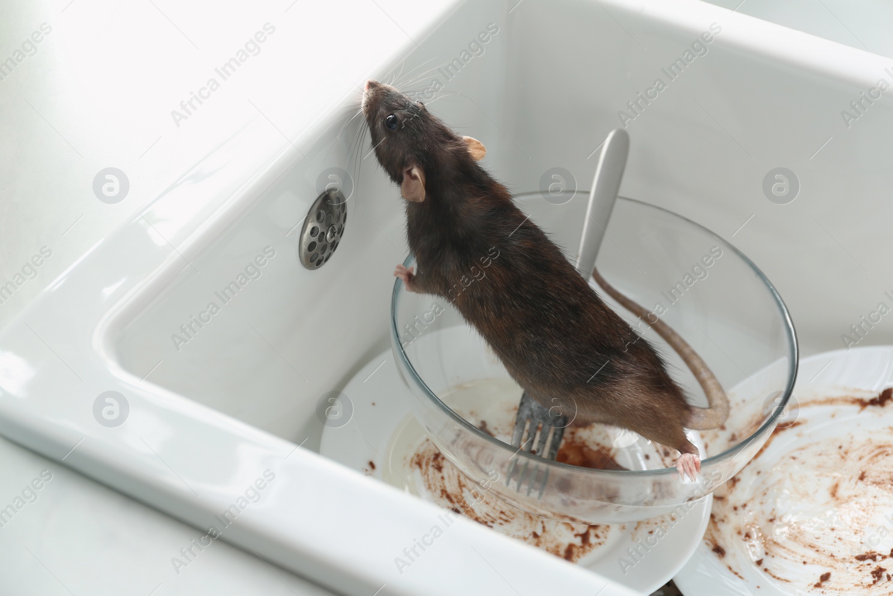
If you stretched a string from the glass bowl at pixel column 673, row 295 straight to the spot at column 385, row 463, how long would it be, in centimeters? Answer in JSON.
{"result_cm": 18.8}
If you stretched a string from the metal drain strainer at pixel column 322, row 229 straight to the metal fork at pixel column 586, row 263, how long would it be, in centimeters? Answer in JSON.
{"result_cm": 15.1}
If you stretched a string from the spot at column 346, row 175 straight to the rat at pixel column 529, row 287, how long would it be, in centimeters? Answer in JSON.
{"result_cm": 10.9}
If you stretched a string from the spot at column 760, row 352 straight to the spot at column 666, row 241, how long would it be, in centimeters? Answer in JSON.
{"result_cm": 7.8}
Which is the closer of the two, the metal fork at pixel column 586, row 263 or the rat at pixel column 529, row 287? Answer in JSON.
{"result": "rat"}
Tell me how far into the scene the glass bowl at pixel column 673, row 295 sits, measured from the camera. Use centimeters. Answer in JSON.
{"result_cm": 60.8}
How far away does the metal drain strainer at pixel column 322, row 229 sit from the point where this was shot, in centimeters? Answer in JSON.
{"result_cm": 52.3}
